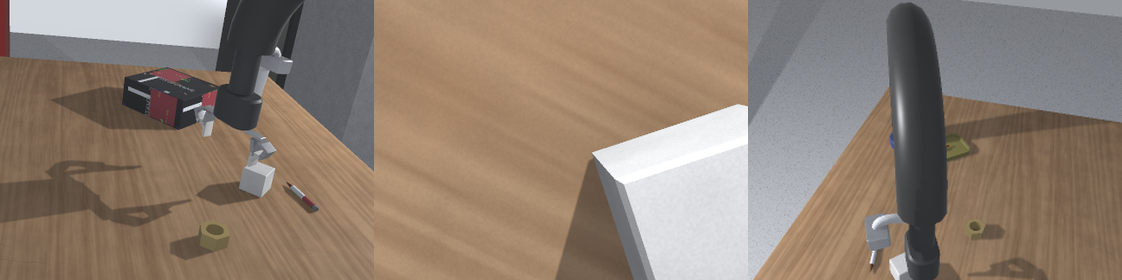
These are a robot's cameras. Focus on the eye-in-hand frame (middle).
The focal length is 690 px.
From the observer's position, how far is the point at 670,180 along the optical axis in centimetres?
15.3

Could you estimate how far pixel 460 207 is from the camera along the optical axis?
0.626ft

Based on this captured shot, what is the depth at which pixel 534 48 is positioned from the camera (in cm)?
18.7

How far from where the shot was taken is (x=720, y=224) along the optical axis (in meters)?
0.155

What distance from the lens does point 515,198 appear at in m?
0.192

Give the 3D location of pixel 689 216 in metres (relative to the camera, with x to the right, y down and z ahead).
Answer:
(0.027, 0.016, 0.154)

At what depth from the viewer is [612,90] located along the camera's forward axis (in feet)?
0.624

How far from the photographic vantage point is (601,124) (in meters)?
0.191

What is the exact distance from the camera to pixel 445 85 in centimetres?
18.6

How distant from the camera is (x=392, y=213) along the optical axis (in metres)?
0.189
